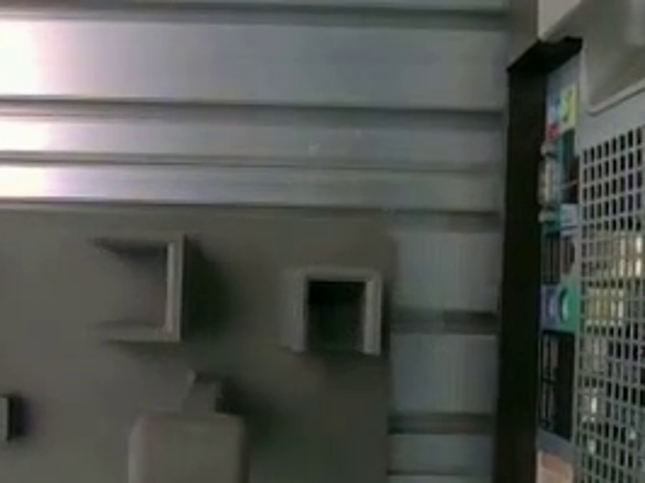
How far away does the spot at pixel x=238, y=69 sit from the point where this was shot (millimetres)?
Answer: 382 millimeters.
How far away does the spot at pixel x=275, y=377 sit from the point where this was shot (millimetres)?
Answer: 370 millimeters.
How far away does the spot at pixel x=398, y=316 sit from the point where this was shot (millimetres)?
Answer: 380 millimeters.
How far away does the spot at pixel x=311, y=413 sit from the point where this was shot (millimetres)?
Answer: 370 millimeters.
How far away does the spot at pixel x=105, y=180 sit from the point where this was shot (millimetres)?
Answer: 375 millimeters.
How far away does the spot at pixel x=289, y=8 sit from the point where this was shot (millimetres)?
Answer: 385 millimeters.
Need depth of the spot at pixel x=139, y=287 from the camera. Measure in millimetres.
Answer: 367 millimeters, roughly.
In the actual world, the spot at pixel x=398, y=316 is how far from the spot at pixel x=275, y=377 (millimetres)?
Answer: approx 54 millimeters
